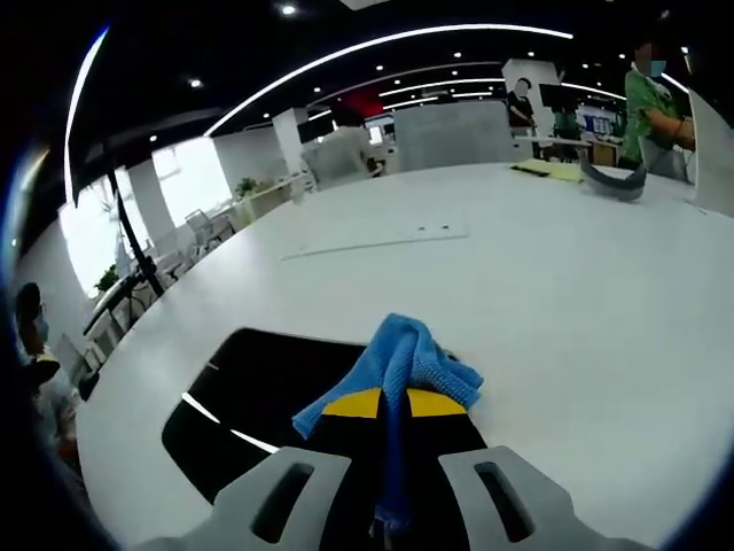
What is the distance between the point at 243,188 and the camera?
11.195 ft

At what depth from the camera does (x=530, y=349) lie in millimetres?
133

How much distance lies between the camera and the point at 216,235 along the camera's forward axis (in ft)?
10.38

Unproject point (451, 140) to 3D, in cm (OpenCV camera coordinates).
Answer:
(26.0, -52.5, 76.7)

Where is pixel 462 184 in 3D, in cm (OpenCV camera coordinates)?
(19.0, -22.8, 51.3)

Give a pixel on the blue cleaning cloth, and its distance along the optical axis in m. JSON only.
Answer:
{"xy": [398, 361], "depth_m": 0.121}

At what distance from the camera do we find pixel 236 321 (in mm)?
252

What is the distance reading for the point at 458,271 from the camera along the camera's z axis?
8.96 inches

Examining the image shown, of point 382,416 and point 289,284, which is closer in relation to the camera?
point 382,416

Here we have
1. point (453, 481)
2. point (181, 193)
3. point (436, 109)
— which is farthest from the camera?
point (181, 193)

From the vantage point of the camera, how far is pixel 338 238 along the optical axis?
386mm

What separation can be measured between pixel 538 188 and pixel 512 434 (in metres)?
0.48

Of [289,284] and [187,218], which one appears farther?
[187,218]

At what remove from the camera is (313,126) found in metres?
3.08

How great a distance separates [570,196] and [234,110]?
5279 millimetres

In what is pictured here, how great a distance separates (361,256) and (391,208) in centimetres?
19.2

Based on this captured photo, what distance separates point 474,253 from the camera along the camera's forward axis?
25.0 cm

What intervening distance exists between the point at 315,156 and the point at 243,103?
137.81 inches
